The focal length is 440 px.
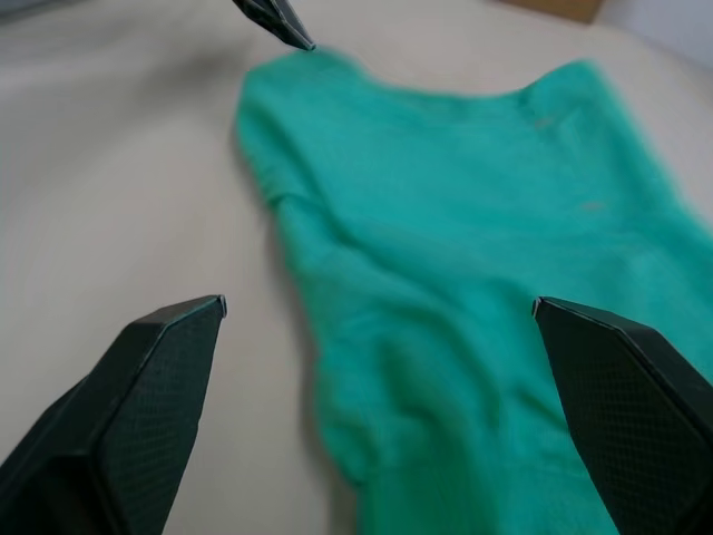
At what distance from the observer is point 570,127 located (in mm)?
329

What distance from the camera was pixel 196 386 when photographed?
0.277ft

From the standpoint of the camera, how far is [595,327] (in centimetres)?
7.8

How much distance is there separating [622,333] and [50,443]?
3.36 inches

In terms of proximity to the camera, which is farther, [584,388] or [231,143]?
[231,143]

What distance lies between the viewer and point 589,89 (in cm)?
34.6

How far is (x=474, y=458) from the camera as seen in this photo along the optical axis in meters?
0.142

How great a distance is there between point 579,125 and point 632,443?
32.0cm

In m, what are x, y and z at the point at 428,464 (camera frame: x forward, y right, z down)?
(0.143, 0.024, 0.066)

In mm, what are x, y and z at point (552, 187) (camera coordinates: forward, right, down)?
(283, 127, -49)

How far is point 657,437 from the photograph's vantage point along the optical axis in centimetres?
6.2

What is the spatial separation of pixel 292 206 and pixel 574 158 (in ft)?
0.688

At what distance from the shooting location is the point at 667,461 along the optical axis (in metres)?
0.060

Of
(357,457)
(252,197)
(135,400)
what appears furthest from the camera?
(252,197)

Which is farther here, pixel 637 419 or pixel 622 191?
pixel 622 191

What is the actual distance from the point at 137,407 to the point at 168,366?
11mm

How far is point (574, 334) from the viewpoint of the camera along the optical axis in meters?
0.085

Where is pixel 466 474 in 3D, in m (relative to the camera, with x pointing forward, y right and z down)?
(0.140, 0.035, 0.068)

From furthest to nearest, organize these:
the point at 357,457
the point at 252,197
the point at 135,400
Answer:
the point at 252,197
the point at 357,457
the point at 135,400

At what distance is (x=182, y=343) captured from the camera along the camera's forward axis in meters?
0.078

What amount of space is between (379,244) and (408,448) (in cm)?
9.2

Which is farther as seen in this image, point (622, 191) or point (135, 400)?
point (622, 191)
